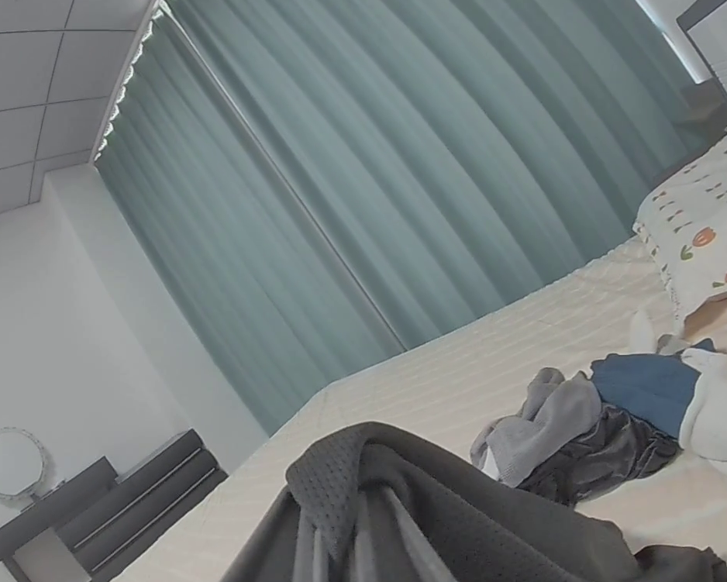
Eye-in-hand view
Question: which is deeper point (488, 274) or point (185, 368)
Answer: Between point (185, 368) and point (488, 274), the one that lies farther from the camera is point (185, 368).

Question: which is deeper point (362, 414) or point (264, 334)
Answer: Between point (264, 334) and point (362, 414), the one that lies farther from the camera is point (264, 334).

Question: which is deeper point (224, 248) or point (538, 262)
Answer: Between point (538, 262) and point (224, 248), the one that lies farther from the camera is point (224, 248).

